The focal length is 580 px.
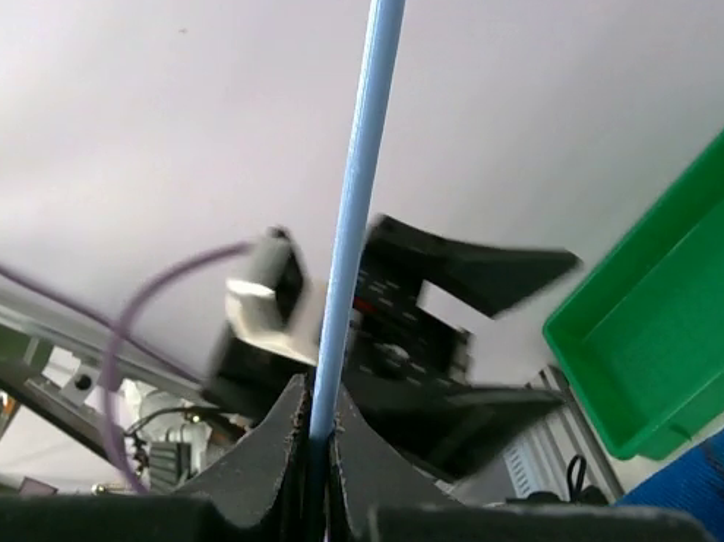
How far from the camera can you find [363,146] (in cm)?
8.5

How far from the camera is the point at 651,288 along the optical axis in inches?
29.28

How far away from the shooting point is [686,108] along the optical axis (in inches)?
26.31

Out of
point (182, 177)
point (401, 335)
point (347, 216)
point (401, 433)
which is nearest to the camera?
point (347, 216)

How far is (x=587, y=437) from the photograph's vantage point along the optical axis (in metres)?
0.72

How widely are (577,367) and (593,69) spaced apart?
35.1 cm

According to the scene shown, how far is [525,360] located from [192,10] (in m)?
0.63

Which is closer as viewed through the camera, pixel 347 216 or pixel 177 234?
pixel 347 216

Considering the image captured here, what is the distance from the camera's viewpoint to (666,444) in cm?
60.0

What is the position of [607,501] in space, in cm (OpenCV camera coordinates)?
(27.8, 26.1, 64.6)

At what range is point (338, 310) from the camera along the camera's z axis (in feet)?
0.32

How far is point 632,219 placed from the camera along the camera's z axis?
73.7 centimetres

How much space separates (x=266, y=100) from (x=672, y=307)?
536 millimetres

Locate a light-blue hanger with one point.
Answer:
(360, 167)

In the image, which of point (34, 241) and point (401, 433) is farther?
point (34, 241)

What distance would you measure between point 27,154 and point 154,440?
1.438 ft

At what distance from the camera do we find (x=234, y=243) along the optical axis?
725 mm

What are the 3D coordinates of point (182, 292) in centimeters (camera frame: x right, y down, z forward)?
(-24.3, 3.0, 76.2)
